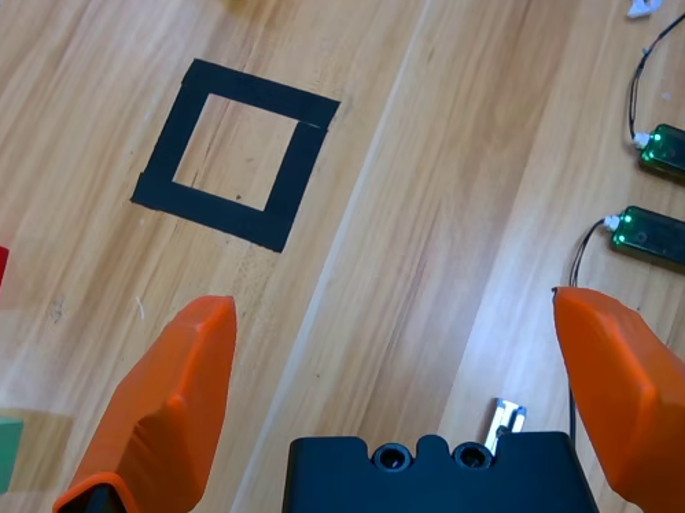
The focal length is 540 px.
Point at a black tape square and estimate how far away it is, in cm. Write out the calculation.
Location: (264, 228)
Edges: (208, 226), (261, 78)
Apparent size = √((261 − 208)² + (226 − 78)²) = 157 px
Actual size ≈ 10.0 cm
Distance from the camera = focal length × actual size ÷ apparent size = 540 × 10.0 ÷ 157 = 34.4 cm
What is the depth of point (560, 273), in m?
0.302
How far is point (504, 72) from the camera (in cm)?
32.7
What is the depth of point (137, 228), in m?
0.330
